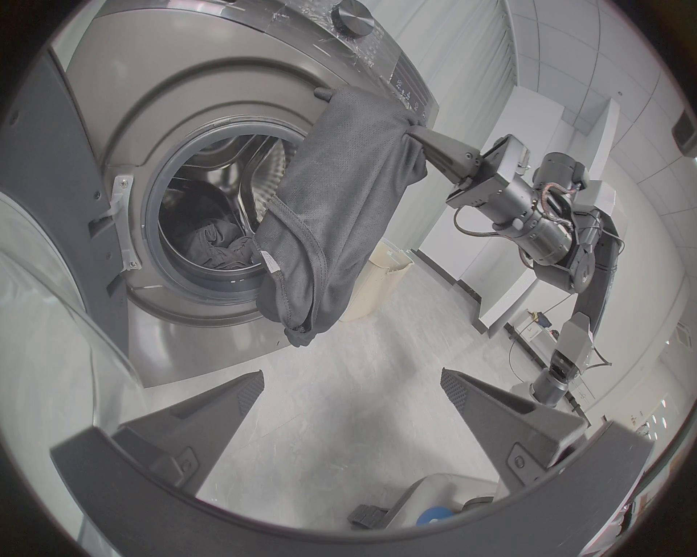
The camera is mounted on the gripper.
**the drum seen at <239, 161> or the spot at pixel <448, 296> nearer to camera**
the drum seen at <239, 161>

**The spot at pixel <175, 301> and the spot at pixel <306, 365>: which is further from the camera?**
the spot at pixel <306, 365>

**Of the spot at pixel <383, 450> and the spot at pixel <369, 108>, which lies nearer to the camera?**
the spot at pixel <369, 108>

